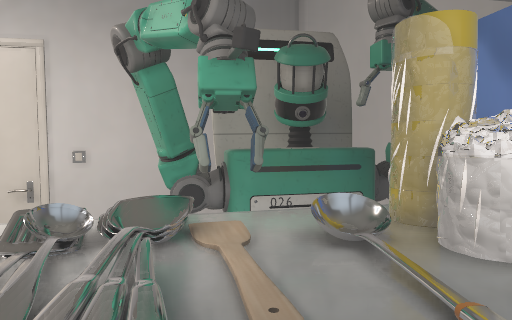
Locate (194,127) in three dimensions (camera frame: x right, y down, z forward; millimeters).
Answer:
(-73, -38, 426)

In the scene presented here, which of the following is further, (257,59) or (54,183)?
(54,183)

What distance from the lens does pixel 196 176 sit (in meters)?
0.881

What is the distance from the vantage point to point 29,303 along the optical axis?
8.87 inches

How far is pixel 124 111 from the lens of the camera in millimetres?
2593

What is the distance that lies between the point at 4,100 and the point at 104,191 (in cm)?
89.3

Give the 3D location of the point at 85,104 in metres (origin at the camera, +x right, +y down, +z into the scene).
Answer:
(-1.203, -0.392, 2.539)

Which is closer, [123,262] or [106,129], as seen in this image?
[123,262]

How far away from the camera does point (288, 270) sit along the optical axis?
32.3 cm

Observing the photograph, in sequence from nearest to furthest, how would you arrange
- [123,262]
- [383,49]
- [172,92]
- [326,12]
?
[123,262] → [383,49] → [172,92] → [326,12]

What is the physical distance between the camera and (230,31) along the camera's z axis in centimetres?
48.2

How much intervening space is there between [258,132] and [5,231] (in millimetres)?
304

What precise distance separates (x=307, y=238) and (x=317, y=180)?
486 mm

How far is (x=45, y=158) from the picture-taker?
2489mm

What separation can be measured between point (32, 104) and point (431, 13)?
8.779 ft

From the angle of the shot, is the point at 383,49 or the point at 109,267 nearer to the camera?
the point at 109,267

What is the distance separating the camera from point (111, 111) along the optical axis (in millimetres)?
2575

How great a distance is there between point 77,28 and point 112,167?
99.7cm

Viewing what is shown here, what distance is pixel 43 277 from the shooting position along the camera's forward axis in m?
0.313

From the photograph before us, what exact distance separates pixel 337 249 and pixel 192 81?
8.063 ft

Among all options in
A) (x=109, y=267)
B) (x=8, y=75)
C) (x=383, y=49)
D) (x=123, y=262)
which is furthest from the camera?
(x=8, y=75)

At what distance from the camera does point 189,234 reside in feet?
1.502

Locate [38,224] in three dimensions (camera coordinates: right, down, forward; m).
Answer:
(-0.239, 0.071, 0.395)
